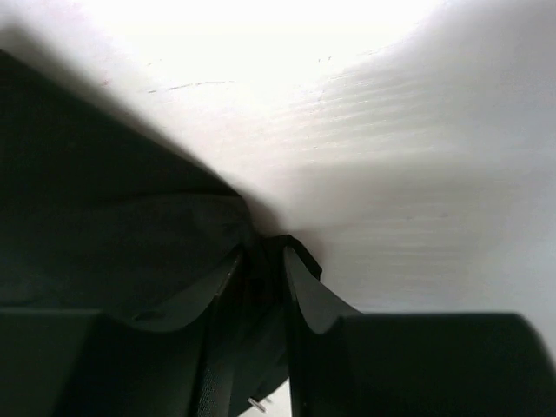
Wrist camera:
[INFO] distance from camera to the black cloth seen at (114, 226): 15.3 cm
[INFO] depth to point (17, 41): 14.3 cm
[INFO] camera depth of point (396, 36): 8.9 cm
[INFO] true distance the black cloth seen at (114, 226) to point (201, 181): 4.8 cm
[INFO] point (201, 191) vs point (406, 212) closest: point (406, 212)
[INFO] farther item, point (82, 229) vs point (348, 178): point (82, 229)
